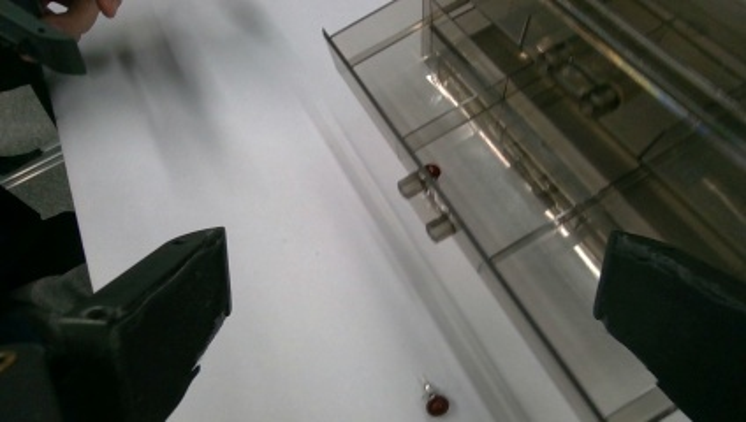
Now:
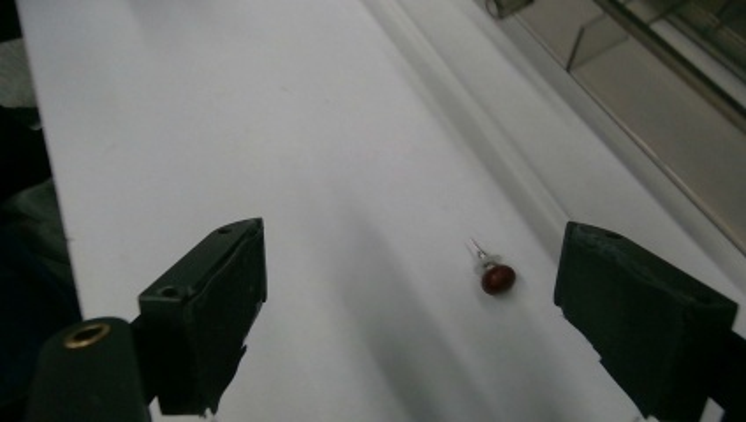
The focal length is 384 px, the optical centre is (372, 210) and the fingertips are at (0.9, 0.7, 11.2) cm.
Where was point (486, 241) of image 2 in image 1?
[430, 374]
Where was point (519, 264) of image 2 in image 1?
[452, 392]
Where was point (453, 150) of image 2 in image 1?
[409, 301]
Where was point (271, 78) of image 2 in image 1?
[276, 230]
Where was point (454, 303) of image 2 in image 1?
[408, 421]
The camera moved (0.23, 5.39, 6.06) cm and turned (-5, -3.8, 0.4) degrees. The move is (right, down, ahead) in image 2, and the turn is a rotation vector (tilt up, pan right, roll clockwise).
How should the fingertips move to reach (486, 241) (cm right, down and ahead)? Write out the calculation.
Match in image 1: (430, 374)
Lens distortion: small
Without the rotation = (430, 374) rotated by (5, 3.8, -0.4) degrees = (455, 337)
Parallax in y = 337 − 241 = 96 px
Pixels from centre = 337 − 210 = 127 px
Depth = (focal length × move down − pixels from centre × move ahead) / parallax = (384 × 5.39 − 127 × 6.06) / 96 = (2069.76 − 769.62) / 96 = 1300.14 / 96 = 13.5 cm
Right of the camera = (x − centre x) × depth / focal length = (486 − 372) × 13.5 / 384 = 4.0 cm
Down from the camera = (y − centre y) × depth / focal length = (241 − 210) × 13.5 / 384 = 1.1 cm
From the fingertips = (right, down, depth) − fingertips = (4.0, 1.1, 13.5) − (0.9, 0.7, 11.2) = (3.1, 0.4, 2.3) cm
Between the fingers? no
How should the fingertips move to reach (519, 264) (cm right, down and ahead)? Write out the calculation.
Match in image 1: (452, 392)
Lens distortion: small
Without the rotation = (452, 392) rotated by (5, 3.8, -0.4) degrees = (477, 354)
Parallax in y = 354 − 264 = 90 px
Pixels from centre = 354 − 210 = 144 px
Depth = (focal length × move down − pixels from centre × move ahead) / parallax = (384 × 5.39 − 144 × 6.06) / 90 = (2069.76 − 872.64) / 90 = 1197.12 / 90 = 13.3 cm
Right of the camera = (x − centre x) × depth / focal length = (519 − 372) × 13.3 / 384 = 5.1 cm
Down from the camera = (y − centre y) × depth / focal length = (264 − 210) × 13.3 / 384 = 1.9 cm
From the fingertips = (right, down, depth) − fingertips = (5.1, 1.9, 13.3) − (0.9, 0.7, 11.2) = (4.2, 1.2, 2.1) cm
Between the fingers? no
